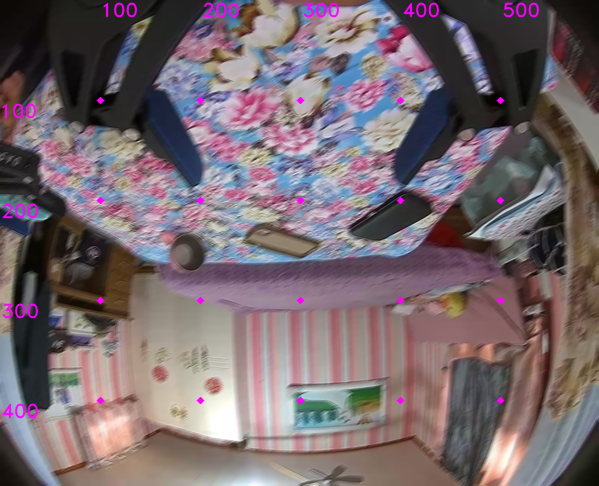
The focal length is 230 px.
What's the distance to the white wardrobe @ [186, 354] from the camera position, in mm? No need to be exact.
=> 2264
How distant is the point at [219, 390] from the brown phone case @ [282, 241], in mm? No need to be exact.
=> 2480
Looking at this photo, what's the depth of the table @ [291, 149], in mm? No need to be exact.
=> 237
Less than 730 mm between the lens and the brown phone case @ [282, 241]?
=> yes
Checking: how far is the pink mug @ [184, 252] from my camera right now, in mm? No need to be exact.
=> 444
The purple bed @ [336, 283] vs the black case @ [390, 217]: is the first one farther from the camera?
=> yes
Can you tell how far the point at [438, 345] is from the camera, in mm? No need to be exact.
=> 2211
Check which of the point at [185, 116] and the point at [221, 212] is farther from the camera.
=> point at [221, 212]
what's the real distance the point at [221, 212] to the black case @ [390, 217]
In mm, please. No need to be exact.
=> 282
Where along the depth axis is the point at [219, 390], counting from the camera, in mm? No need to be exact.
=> 2140
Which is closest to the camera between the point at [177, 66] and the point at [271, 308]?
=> point at [177, 66]
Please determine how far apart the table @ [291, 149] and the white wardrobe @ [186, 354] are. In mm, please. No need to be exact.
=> 2773
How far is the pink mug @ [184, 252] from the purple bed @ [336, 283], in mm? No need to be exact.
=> 821
